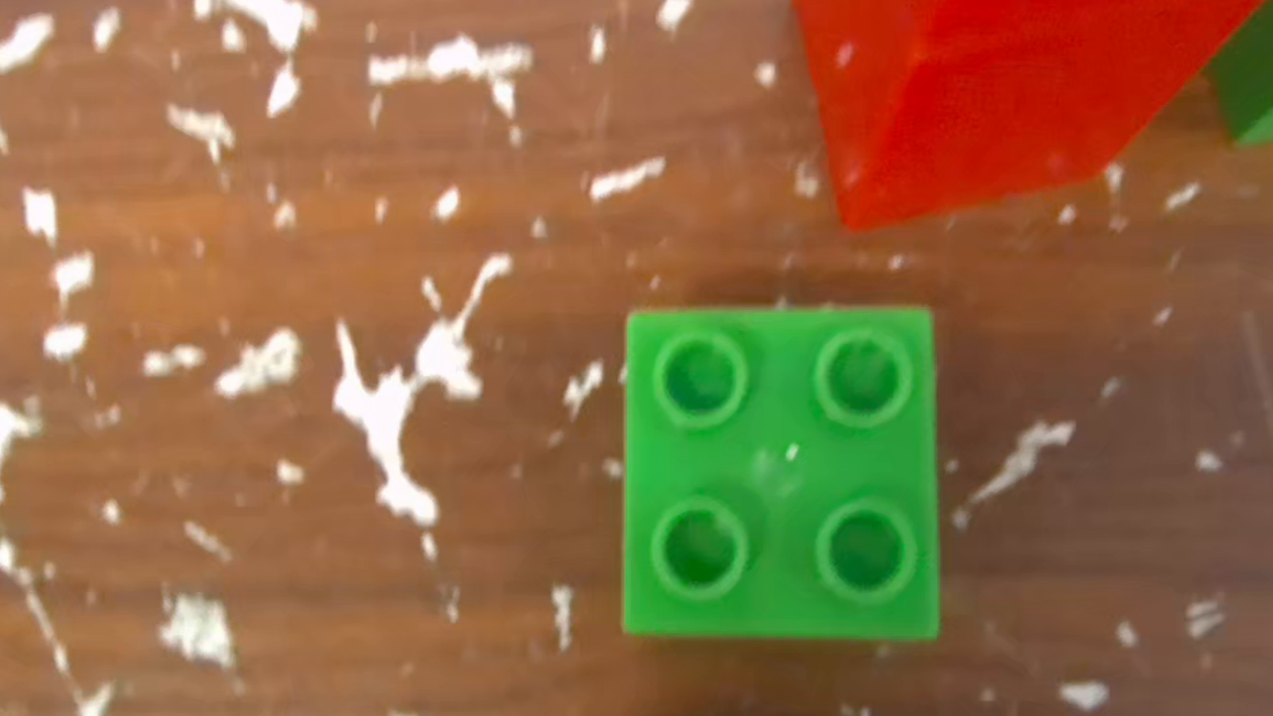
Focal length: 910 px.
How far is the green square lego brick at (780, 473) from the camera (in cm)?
8.8
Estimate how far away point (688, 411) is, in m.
0.091
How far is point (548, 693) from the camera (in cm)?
11.2
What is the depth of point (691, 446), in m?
0.092
